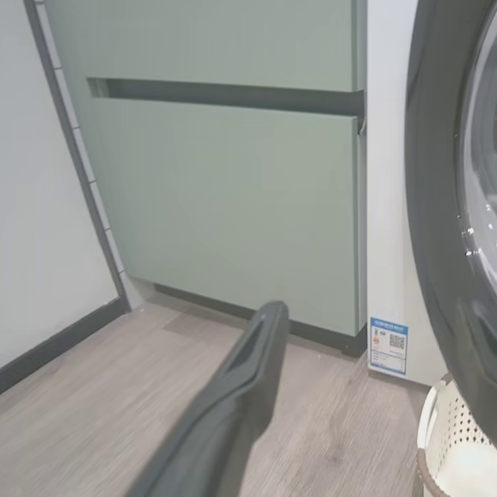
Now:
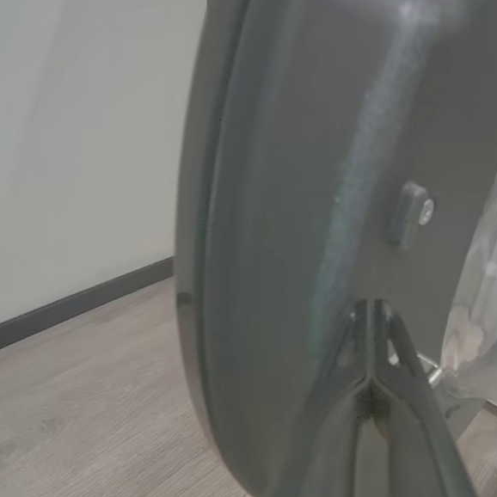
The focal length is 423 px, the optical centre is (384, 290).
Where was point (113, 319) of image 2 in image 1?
[14, 405]
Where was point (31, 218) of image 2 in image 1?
out of view
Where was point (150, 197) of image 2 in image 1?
[26, 272]
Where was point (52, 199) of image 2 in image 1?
out of view
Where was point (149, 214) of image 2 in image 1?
[30, 289]
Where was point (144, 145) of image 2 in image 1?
[6, 220]
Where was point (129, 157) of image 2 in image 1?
out of view
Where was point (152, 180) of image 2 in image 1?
[24, 254]
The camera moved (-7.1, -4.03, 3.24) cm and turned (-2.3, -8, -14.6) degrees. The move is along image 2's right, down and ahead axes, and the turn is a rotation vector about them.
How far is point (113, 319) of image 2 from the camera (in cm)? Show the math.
Match in image 1: (14, 405)
Lens distortion: too large to triangulate
Estimated depth ≈ 79.6 cm
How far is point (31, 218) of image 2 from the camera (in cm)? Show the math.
Match in image 1: out of view, so can't triangulate
Estimated depth ≈ 70.1 cm
